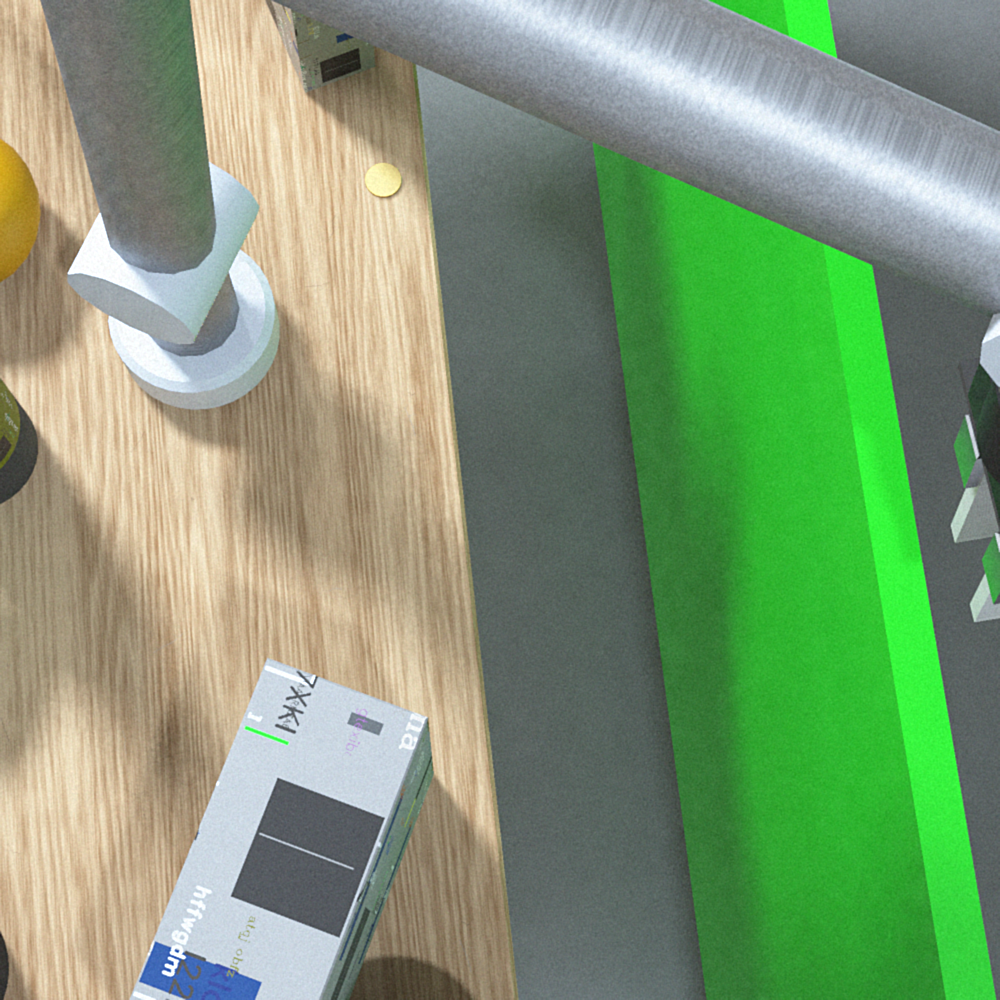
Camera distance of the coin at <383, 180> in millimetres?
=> 947 mm
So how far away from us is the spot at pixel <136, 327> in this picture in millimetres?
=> 829 mm
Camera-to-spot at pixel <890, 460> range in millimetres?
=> 812 mm
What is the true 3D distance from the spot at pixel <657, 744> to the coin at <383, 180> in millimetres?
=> 712 mm
